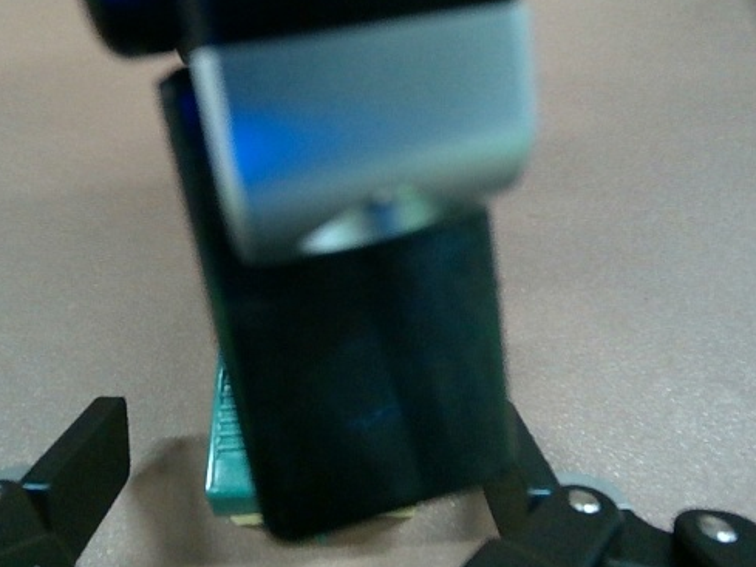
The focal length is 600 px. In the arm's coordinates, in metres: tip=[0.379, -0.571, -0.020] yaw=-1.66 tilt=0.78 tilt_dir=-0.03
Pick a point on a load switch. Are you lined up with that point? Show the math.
Load switch: at (226, 473)
Spot straight below the gripper: (304, 433)
Offset right in the picture: about -0.010 m
Offset up in the picture: about -0.021 m
Picture right, in the arm's axes = (cos(yaw), sin(yaw)) = (cos(-1.66), sin(-1.66)) = (-0.089, -0.996)
Picture up, in the arm's axes = (-sin(yaw), cos(yaw)) = (0.996, -0.089)
Move = offset right * picture right + offset up * picture up = -0.010 * (-0.089, -0.996) + (-0.021) * (0.996, -0.089) = (-0.020, 0.012) m
New position = tip + move = (0.379, -0.571) + (-0.020, 0.012) = (0.359, -0.559) m
Distance to move = sqrt((-0.020)^2 + 0.012^2) = 0.023 m
Lined up (within 0.02 m)? 0.023 >= 0.02, so no
